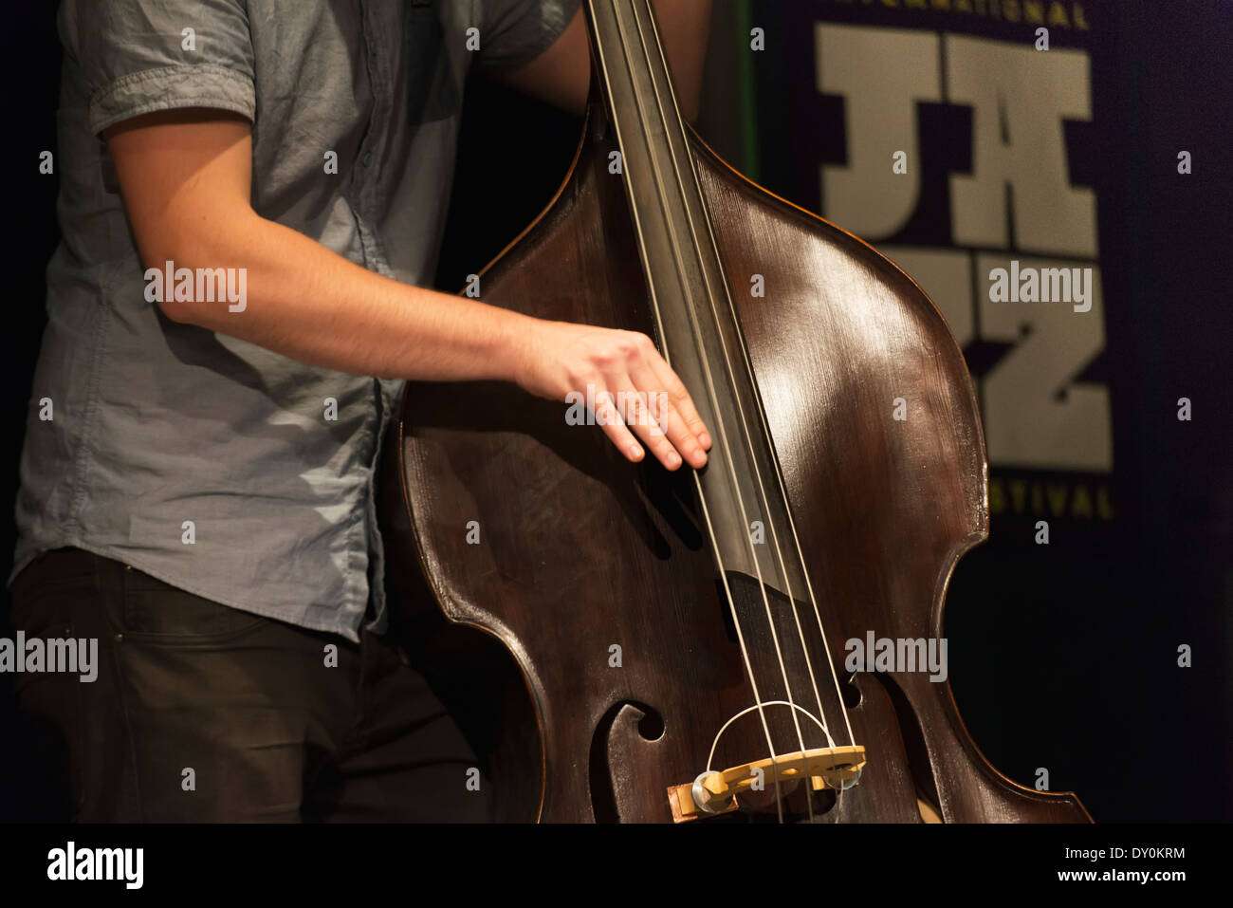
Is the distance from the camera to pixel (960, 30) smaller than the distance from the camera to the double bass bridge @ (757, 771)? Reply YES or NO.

NO.

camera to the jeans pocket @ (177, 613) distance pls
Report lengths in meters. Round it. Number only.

1.36

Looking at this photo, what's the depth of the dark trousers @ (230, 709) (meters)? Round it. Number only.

1.36

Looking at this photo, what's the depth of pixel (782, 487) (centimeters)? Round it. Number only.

132

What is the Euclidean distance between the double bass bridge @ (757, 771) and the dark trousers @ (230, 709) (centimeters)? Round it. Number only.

44

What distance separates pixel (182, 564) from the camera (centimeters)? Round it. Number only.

137

